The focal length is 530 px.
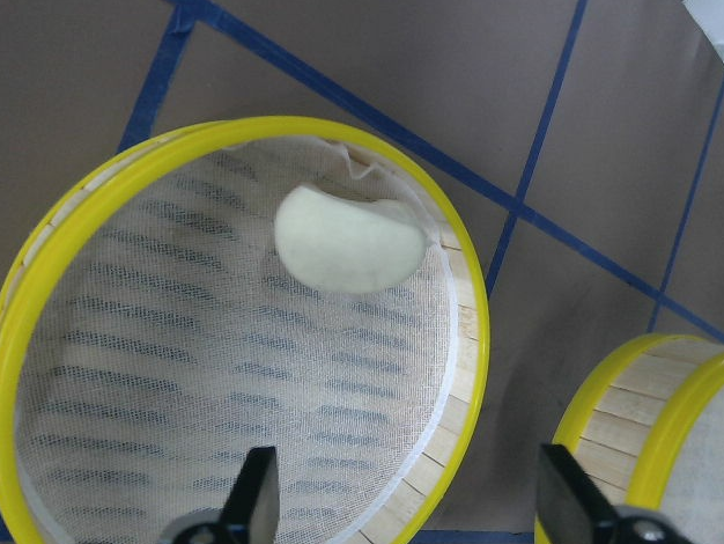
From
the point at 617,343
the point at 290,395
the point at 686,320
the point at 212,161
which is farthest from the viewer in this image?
the point at 686,320

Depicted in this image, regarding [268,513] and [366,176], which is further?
[366,176]

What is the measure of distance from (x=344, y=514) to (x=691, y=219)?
0.445 meters

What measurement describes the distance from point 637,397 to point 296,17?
11.46 inches

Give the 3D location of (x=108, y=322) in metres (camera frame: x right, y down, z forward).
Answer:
(-0.102, 0.020, 0.215)

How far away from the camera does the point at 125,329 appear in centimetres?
22.0

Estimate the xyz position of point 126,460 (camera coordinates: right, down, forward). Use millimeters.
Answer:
(-100, 80, 228)

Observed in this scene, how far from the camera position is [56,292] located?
0.647 ft

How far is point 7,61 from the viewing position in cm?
20.0

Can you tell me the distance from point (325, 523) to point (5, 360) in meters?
0.179

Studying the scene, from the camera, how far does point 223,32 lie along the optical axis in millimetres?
243

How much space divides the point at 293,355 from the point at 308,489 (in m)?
0.070

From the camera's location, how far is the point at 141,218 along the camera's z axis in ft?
0.706

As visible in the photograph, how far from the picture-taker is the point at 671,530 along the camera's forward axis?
0.104 m

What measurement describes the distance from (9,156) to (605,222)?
1.335 ft

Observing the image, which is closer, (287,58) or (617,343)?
(287,58)

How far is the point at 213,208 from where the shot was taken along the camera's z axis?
23.3cm

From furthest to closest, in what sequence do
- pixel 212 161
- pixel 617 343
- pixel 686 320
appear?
1. pixel 686 320
2. pixel 617 343
3. pixel 212 161

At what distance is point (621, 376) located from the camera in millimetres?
345

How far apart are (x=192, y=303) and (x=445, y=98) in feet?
0.630

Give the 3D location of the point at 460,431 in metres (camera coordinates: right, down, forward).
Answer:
(0.052, 0.083, 0.278)

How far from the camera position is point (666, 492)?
0.998 feet

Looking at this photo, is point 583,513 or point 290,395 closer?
point 583,513
